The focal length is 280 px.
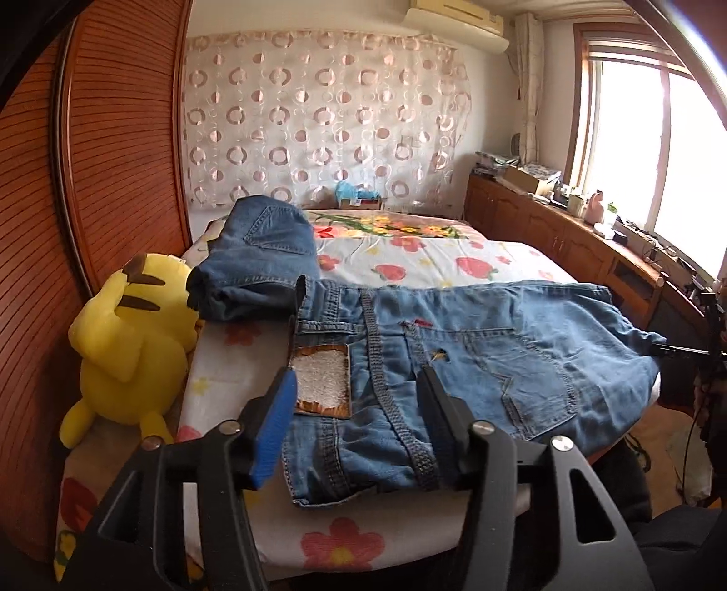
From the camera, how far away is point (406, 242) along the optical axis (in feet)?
1.643

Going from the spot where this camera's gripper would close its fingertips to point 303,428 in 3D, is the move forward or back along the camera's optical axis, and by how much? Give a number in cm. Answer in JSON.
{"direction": "forward", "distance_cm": 4.3}

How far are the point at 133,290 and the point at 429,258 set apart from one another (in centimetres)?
54.8

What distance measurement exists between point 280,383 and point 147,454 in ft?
0.190

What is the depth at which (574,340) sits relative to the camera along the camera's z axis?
0.861ft

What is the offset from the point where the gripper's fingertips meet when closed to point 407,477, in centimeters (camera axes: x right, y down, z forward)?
(3.0, 6.5, 0.9)

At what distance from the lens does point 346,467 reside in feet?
0.472

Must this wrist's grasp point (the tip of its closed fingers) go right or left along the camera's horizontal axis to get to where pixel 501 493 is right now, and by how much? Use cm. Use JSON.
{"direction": "right", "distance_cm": 3.3}

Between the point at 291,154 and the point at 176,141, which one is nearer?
the point at 176,141

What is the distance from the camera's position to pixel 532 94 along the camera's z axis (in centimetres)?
135.8

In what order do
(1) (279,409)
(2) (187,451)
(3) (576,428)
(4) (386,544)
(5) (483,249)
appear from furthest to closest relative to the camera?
(5) (483,249)
(3) (576,428)
(4) (386,544)
(1) (279,409)
(2) (187,451)

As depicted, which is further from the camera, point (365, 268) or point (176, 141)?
point (176, 141)

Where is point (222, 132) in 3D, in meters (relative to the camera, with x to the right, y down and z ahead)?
(-0.928, -1.202, 1.518)

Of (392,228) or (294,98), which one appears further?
(294,98)

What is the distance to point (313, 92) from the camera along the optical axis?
4.925 ft

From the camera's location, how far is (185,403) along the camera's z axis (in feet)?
0.656

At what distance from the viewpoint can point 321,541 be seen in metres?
0.129

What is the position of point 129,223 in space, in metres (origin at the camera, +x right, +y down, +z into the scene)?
(-0.688, -0.249, 0.620)

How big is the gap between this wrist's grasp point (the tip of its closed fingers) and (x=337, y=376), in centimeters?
9.0

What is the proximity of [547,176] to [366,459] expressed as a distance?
83.11 inches

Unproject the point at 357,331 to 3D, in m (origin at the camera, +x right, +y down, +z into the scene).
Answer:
(0.000, 0.023, 0.254)

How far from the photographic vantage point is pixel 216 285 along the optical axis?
251mm

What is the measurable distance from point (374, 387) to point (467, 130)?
7.584 feet

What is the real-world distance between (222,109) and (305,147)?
0.686 metres

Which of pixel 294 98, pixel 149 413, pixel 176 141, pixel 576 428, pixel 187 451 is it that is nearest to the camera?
pixel 187 451

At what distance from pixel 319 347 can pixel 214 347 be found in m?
0.113

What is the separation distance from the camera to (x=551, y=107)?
4.376 feet
